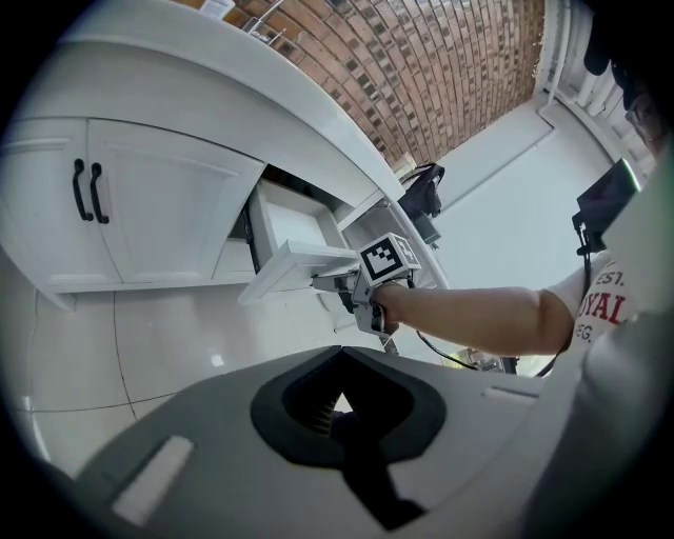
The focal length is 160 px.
Relative to the camera, the spot at pixel x=427, y=295 sits at a depth of 21.8 centimetres.
The spot at pixel x=325, y=342 sits 94.4 centimetres from the camera.
In camera coordinates, the spot at pixel x=341, y=184 has a depth of 37.6 centimetres.
Measured from the camera, the spot at pixel x=237, y=324 sits behind the spot at pixel x=382, y=281 by 38.2 centimetres.
From the lens, the spot at pixel x=439, y=220 is about 120.5 centimetres away.
The photo places the spot at pixel x=235, y=312 at a depth of 63.0 centimetres.
The distance separating the spot at pixel x=235, y=312 and the spot at pixel x=341, y=184 is roughly 68.2 centimetres.
